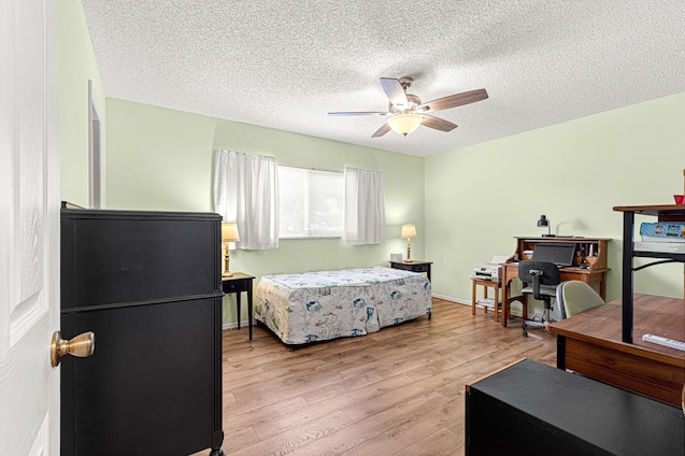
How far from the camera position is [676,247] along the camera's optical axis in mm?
1118

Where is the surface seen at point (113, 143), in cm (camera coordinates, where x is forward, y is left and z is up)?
(328, 227, 84)

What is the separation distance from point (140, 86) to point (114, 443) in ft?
9.25

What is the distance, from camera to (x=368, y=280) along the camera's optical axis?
3.87 meters

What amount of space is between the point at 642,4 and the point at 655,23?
27cm

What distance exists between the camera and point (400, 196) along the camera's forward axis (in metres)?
5.53

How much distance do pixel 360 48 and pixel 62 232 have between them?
81.3 inches

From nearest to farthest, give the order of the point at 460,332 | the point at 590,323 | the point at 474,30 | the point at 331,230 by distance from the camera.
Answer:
the point at 590,323 < the point at 474,30 < the point at 460,332 < the point at 331,230

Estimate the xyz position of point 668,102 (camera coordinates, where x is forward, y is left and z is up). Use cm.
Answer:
(320, -315, 121)

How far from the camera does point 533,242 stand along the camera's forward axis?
4.19m

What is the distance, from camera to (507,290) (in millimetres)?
4042

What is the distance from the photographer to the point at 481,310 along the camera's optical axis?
4.75 m

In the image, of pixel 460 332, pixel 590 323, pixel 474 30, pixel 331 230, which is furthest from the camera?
pixel 331 230

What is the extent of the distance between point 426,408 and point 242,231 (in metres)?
2.71

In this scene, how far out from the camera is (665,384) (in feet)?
4.02

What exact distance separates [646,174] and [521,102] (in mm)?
1474

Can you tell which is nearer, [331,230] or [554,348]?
[554,348]

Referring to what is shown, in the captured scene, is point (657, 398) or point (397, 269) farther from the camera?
point (397, 269)

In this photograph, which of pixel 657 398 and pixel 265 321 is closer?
pixel 657 398

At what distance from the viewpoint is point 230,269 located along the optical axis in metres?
3.91

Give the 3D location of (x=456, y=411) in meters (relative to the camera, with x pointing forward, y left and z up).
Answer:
(2.18, -0.75, -1.21)

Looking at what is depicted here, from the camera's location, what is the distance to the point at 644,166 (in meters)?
3.37

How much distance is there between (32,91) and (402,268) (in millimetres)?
4741
